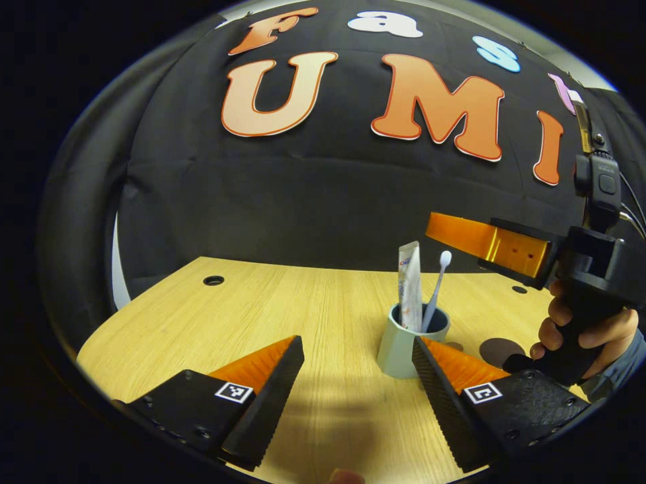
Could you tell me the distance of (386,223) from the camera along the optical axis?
52.7 cm

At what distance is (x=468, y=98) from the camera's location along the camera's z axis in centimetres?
36.0

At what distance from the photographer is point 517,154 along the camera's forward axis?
1.254ft

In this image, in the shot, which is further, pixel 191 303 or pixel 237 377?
pixel 191 303

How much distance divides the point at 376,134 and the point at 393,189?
160mm

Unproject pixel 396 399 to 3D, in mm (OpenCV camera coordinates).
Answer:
(80, 223, 187)

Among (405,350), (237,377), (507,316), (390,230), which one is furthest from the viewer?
(390,230)

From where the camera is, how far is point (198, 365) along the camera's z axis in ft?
0.74

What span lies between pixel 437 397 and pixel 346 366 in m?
0.22

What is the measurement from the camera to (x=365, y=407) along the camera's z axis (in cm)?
17.9

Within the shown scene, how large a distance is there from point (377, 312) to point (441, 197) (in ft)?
1.21

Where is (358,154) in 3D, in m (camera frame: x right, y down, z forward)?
(0.077, -0.236, 0.466)

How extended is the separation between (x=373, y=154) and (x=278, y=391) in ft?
1.70

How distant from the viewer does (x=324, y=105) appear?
1.379ft

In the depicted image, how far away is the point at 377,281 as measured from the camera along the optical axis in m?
0.52

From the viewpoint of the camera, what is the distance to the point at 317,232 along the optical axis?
0.55m

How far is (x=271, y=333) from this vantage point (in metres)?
0.32

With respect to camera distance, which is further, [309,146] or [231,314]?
[309,146]

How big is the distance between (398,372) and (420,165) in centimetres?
50.0

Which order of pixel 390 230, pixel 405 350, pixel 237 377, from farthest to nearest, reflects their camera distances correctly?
pixel 390 230 > pixel 405 350 > pixel 237 377

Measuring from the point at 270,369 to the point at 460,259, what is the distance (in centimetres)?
63.5

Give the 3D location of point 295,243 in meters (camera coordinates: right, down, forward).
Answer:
(-0.074, 0.003, 0.566)
